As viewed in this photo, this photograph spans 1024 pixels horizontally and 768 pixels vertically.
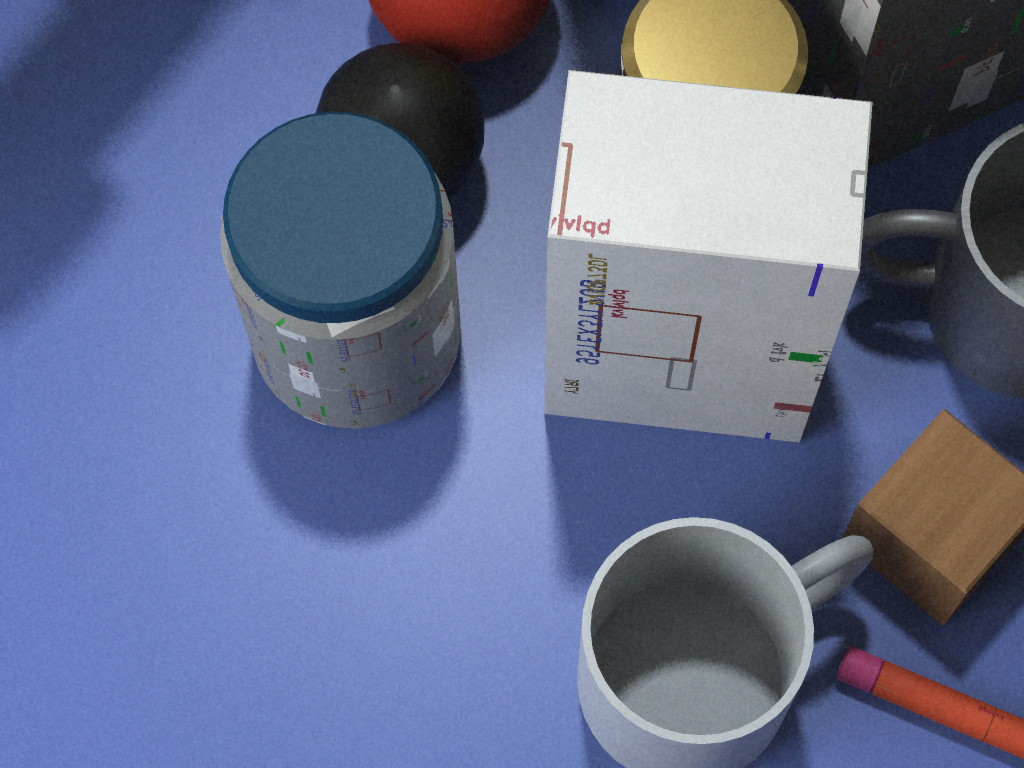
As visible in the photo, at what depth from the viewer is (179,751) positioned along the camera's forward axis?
0.832m

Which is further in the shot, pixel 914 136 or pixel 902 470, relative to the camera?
pixel 914 136

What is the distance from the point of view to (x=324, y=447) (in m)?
0.873

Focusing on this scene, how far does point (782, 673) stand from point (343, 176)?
0.245m

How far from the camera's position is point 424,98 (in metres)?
0.852

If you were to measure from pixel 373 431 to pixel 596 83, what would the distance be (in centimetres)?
20.0

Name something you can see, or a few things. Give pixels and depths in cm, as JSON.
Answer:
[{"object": "jar", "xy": [343, 268], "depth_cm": 76.7}, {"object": "box", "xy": [700, 252], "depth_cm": 71.4}]

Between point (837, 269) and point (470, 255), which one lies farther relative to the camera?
point (470, 255)

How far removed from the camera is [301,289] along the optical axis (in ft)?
2.509

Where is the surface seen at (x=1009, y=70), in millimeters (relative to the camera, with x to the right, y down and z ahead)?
(195, -123, 884)

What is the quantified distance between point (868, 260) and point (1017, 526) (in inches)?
4.68

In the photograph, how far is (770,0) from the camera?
2.626ft

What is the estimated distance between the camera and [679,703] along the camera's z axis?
83.3 centimetres

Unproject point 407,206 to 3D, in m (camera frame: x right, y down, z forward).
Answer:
(-0.036, -0.061, 0.775)

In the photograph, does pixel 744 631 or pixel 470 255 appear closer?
pixel 744 631

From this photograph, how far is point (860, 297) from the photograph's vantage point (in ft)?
2.929

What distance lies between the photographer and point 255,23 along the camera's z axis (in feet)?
3.074

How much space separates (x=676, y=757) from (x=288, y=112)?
1.041 feet
